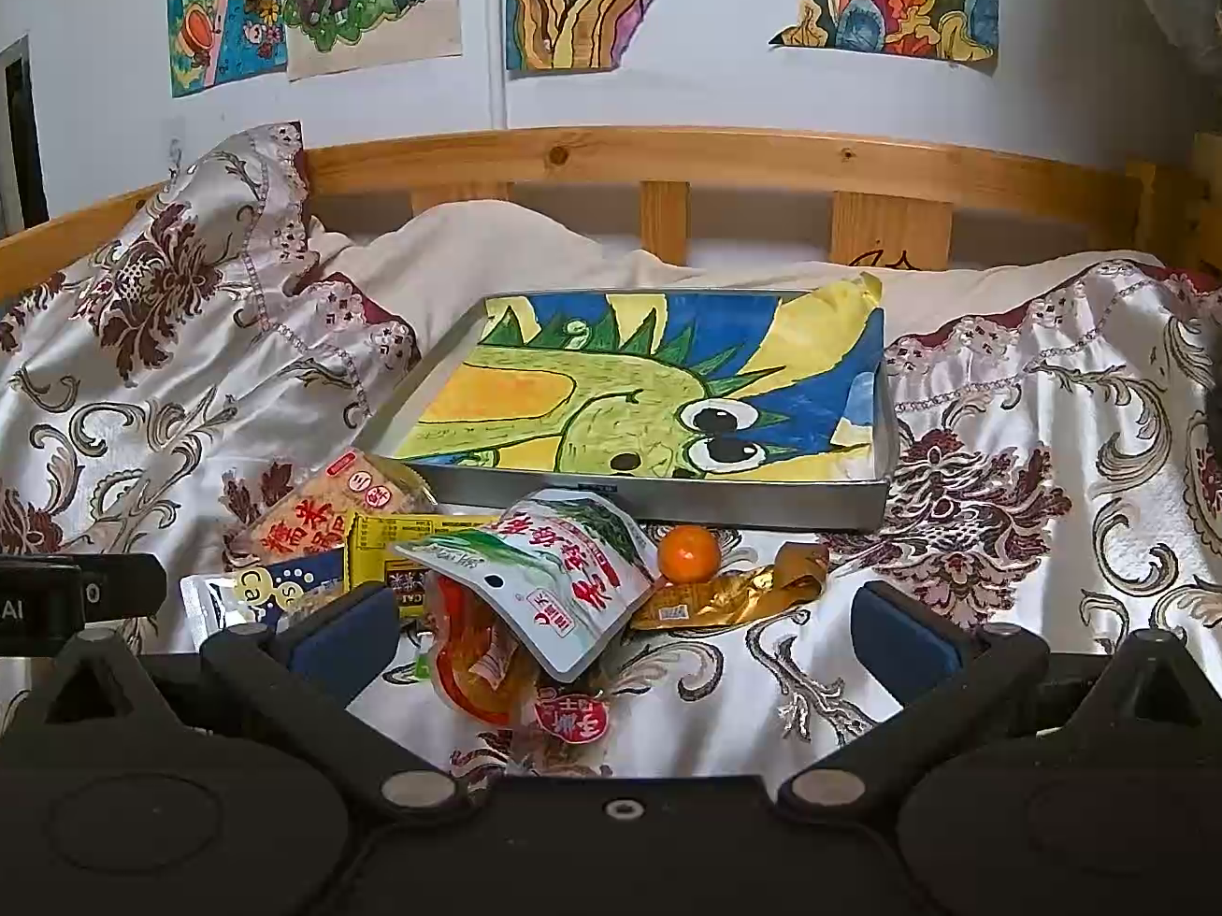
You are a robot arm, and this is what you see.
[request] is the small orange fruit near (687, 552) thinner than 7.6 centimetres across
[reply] Yes
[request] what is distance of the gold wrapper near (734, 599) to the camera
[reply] The camera is 32.6 centimetres from the gold wrapper near (734, 599).
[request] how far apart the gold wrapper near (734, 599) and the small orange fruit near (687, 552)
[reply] It's about 4.5 centimetres.
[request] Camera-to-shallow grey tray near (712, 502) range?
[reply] 39.6 centimetres.
